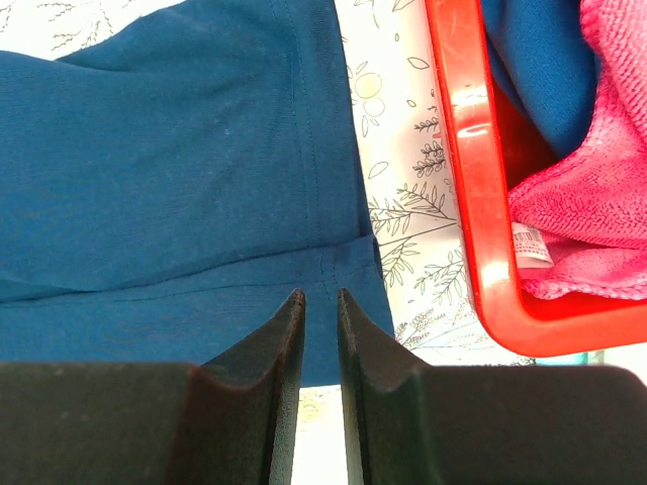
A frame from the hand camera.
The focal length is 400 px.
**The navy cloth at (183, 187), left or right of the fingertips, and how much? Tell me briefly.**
Close to 0.070 m to the left.

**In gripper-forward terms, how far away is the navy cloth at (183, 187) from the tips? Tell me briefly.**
Around 0.071 m to go.

